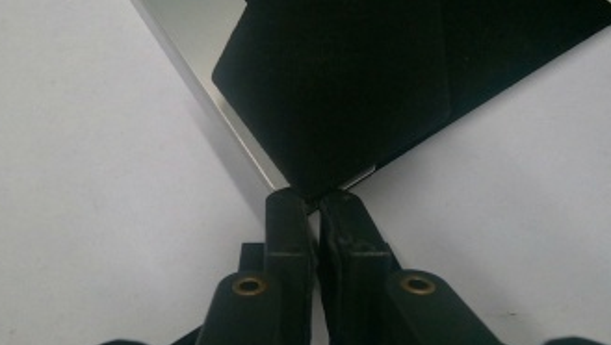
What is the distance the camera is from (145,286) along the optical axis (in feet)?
0.35

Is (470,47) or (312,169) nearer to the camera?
(312,169)

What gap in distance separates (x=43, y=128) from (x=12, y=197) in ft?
0.08

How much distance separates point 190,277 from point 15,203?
0.06 m

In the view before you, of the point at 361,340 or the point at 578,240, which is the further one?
the point at 578,240

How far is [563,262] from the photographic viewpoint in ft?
0.38

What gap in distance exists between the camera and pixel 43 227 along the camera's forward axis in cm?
11.1

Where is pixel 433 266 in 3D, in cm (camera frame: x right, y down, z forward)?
(3.5, 2.6, 11.4)

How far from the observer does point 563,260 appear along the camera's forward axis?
0.12 metres

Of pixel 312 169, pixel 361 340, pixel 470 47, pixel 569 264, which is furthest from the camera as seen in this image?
pixel 470 47

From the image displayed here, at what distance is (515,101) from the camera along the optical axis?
136 mm

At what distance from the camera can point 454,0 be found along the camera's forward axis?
14.6 cm

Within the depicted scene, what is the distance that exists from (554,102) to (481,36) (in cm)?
3.2

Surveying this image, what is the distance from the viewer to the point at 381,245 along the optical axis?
0.07m

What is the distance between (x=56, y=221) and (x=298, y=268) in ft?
0.27

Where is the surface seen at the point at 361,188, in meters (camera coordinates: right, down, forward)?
(0.016, 0.005, 0.122)

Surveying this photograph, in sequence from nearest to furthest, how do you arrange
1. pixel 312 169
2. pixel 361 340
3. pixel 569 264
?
pixel 361 340 → pixel 312 169 → pixel 569 264

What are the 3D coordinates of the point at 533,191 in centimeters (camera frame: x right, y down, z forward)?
(6.7, 0.6, 12.4)

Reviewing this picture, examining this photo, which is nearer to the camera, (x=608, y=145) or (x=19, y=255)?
(x=19, y=255)

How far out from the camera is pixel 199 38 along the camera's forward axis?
0.14 m

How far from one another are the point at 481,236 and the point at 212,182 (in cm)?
8.0

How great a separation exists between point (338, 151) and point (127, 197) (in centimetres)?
6.6

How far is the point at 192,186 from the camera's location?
0.12 metres
